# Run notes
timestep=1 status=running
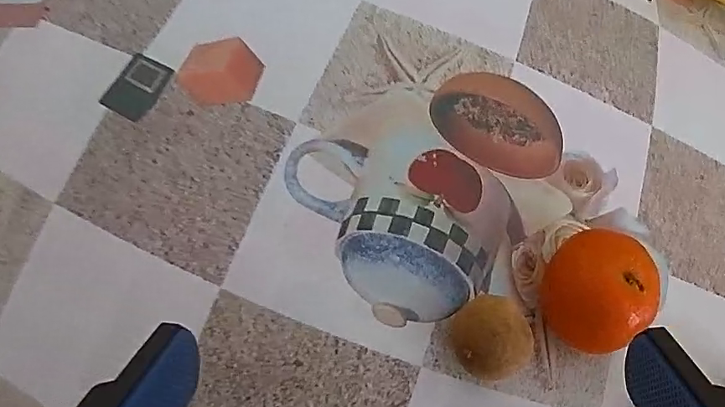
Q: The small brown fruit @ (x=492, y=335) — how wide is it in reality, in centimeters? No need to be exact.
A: 2 cm
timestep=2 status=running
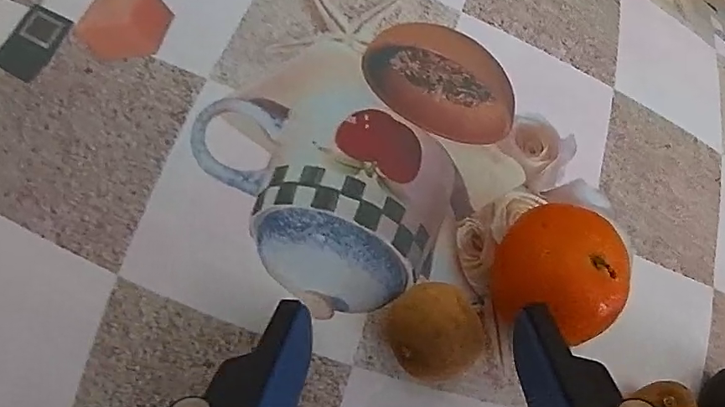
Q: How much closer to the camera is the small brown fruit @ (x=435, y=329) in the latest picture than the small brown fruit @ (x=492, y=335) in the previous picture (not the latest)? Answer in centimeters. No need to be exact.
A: 2 cm
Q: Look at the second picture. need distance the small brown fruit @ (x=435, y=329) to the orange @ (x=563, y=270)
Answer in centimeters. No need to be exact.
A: 3 cm
